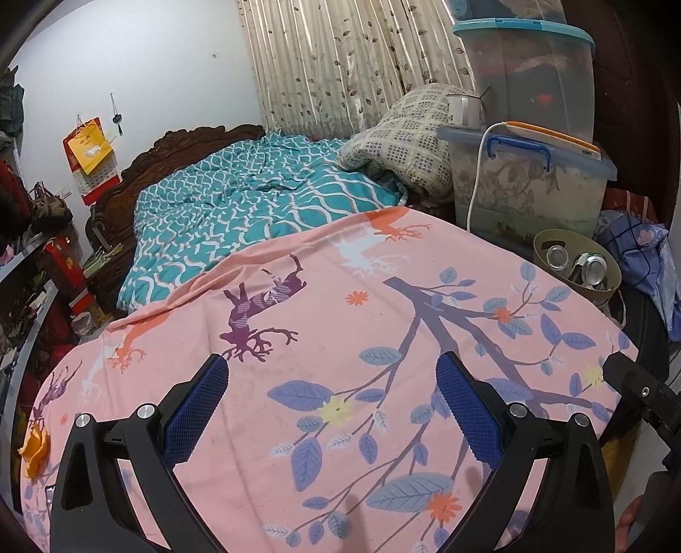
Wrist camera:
[request] Find the real distance, not the image one, between the point at (198, 406) and the point at (429, 342). In inches, please.
[reply] 10.0 inches
[request] Find the real distance, not the image one, between the point at (454, 286) and the point at (282, 183). In inches, please.
[reply] 37.0 inches
[request] Find the real distance, not the image one, between the point at (418, 415) and the point at (513, 385). In inches, please.
[reply] 4.2 inches
[request] Please report how much more distance separates the camera from the point at (454, 286) than from the point at (429, 342). In inches, please.
[reply] 2.7 inches
[request] Find the distance between the point at (418, 415) and the camera. In inches, please.
[reply] 8.4 inches
